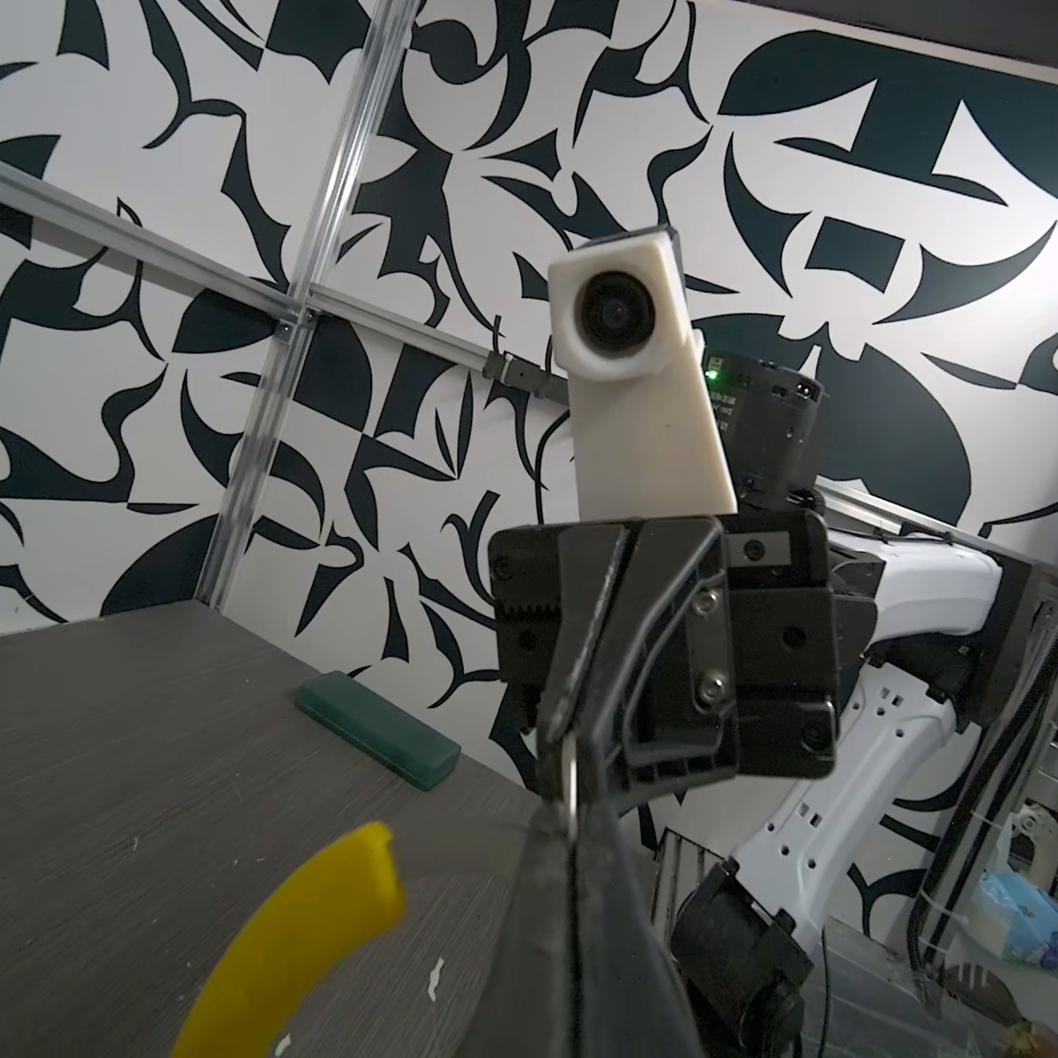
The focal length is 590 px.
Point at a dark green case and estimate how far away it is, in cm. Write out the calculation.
Pixel: (377, 728)
Edge pixels: (305, 683), (450, 774)
Size in pixels = √((450 - 305)² + (774 - 683)²) = 171 px
True size ≈ 19.9 cm
Depth = focal length · true size / size in pixels = 590 · 19.9 / 171 = 68.7 cm
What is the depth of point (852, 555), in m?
0.293
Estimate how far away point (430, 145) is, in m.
0.828
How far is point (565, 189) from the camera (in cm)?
78.3
